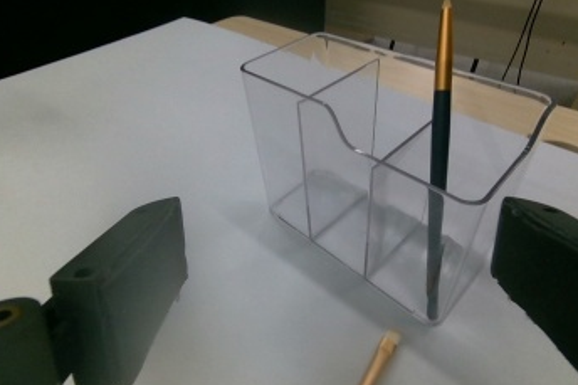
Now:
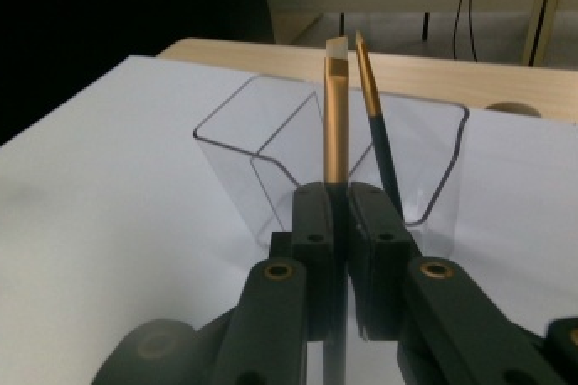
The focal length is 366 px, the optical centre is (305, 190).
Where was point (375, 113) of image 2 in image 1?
[444, 87]
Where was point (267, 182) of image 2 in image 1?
[309, 133]
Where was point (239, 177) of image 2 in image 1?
[277, 125]
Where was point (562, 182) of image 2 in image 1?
out of view
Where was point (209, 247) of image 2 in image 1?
[218, 206]
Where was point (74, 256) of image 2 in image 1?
[77, 182]
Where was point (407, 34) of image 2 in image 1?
hidden
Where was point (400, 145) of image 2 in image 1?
[459, 133]
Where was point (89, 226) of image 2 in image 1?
[101, 157]
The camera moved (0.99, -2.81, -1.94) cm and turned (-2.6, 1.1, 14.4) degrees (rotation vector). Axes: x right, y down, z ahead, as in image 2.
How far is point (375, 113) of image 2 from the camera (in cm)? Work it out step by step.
Match in image 1: (444, 87)
Lens distortion: small
Corrected for the turn = (444, 87) rotated by (2.6, -1.1, -14.4) degrees = (406, 39)
Disparity in y = 39 − 113 = -74 px
Pixels from centre = 39 − 190 = -151 px
Depth = (focal length × move down − pixels from centre × move ahead) ÷ disparity = (366 × (-2.81) − (-151) × (-1.94)) ÷ (-74) = (-1028.46 − 292.94) ÷ (-74) = -1321.4 ÷ (-74) = 17.9 cm
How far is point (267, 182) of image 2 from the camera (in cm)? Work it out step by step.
Match in image 1: (309, 133)
Lens distortion: small
Corrected for the turn = (309, 133) rotated by (2.6, -1.1, -14.4) degrees = (286, 118)
Disparity in y = 118 − 182 = -64 px
Pixels from centre = 118 − 190 = -72 px
Depth = (focal length × move down − pixels from centre × move ahead) ÷ disparity = (366 × (-2.81) − (-72) × (-1.94)) ÷ (-64) = (-1028.46 − 139.68) ÷ (-64) = -1168.14 ÷ (-64) = 18.3 cm
